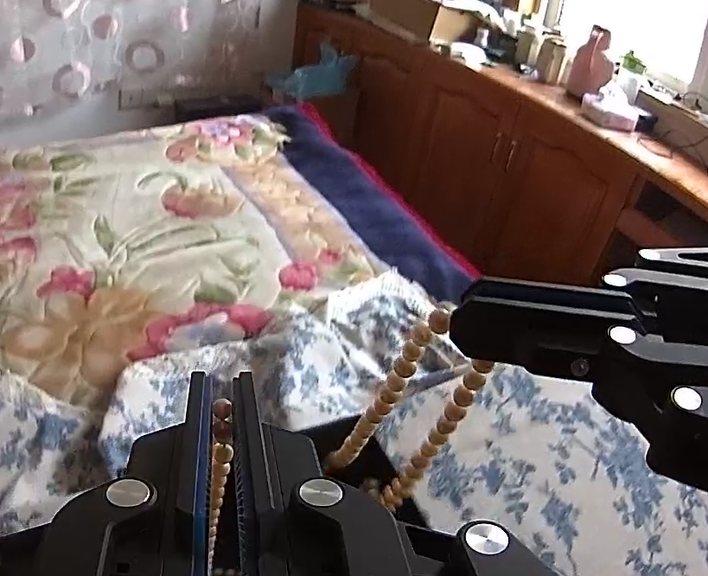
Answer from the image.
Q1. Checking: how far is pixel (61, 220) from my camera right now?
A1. approx. 0.883 m

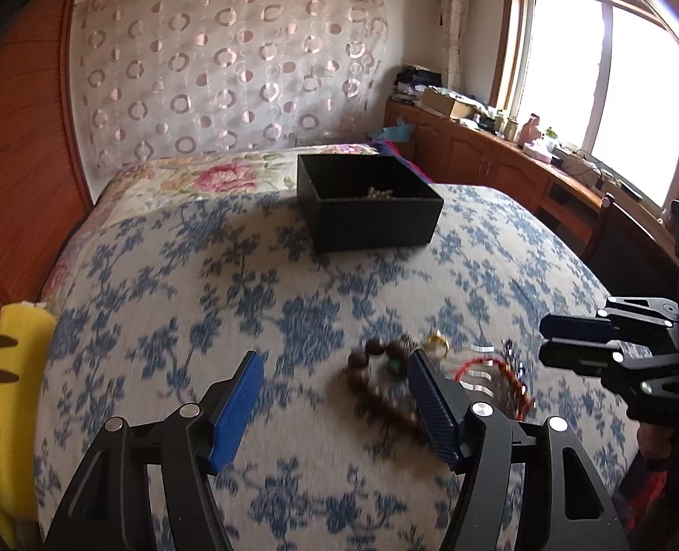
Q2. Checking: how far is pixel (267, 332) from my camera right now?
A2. approx. 0.193 m

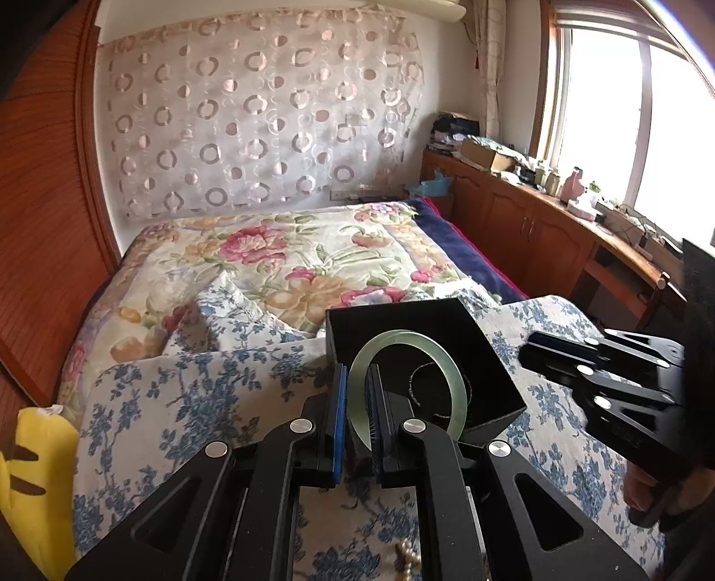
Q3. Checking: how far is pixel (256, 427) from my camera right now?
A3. approx. 0.199 m

